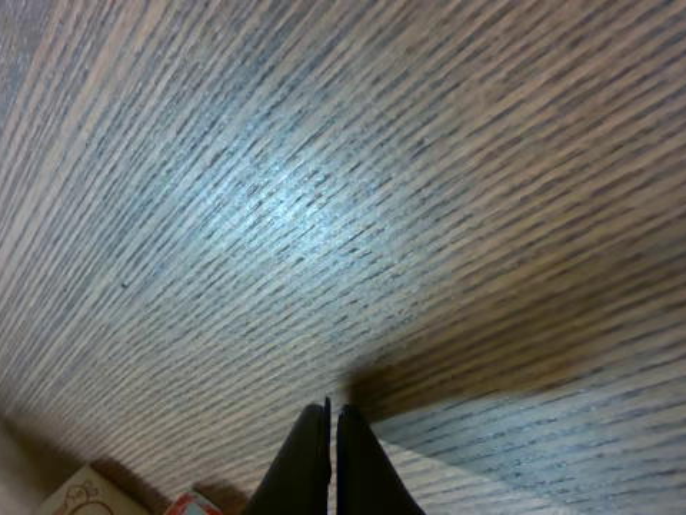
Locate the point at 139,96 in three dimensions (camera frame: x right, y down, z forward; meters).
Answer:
(-0.039, -0.031, 0.089)

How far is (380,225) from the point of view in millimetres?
79

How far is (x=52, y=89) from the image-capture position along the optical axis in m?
0.097

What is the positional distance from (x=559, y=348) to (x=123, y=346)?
0.107 m

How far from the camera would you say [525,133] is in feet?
0.212

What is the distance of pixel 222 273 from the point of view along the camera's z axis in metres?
0.099

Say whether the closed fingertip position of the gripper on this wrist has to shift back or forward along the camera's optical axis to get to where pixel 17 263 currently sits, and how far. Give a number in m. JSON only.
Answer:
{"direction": "forward", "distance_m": 0.035}

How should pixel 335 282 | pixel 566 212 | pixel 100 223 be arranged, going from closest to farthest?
pixel 566 212
pixel 335 282
pixel 100 223

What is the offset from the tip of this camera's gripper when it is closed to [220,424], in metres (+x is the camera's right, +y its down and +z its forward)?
(-0.030, 0.009, 0.026)

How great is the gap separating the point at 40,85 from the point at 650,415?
0.132m

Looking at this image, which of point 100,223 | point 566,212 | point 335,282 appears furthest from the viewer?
point 100,223

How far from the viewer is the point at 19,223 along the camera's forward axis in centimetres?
12.1

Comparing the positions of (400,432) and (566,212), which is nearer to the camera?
(566,212)

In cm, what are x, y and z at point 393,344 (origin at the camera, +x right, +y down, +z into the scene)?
(1.0, 1.6, 8.8)

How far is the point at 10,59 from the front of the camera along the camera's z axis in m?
0.098

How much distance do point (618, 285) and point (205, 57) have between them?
0.076m

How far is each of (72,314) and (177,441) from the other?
0.155 ft

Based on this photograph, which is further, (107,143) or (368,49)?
(107,143)

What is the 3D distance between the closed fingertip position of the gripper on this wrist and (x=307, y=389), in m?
0.011

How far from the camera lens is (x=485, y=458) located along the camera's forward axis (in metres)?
0.090

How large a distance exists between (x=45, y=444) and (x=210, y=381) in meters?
0.107

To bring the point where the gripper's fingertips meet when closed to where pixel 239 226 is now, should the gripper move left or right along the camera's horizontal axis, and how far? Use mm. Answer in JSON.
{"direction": "left", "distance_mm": 18}

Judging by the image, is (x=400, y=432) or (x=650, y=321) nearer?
(x=650, y=321)

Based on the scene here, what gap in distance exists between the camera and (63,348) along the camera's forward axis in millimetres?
138

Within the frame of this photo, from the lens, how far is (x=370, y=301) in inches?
3.39

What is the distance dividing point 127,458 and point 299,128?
0.425 ft

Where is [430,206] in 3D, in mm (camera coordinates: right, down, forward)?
(14, -8, 74)
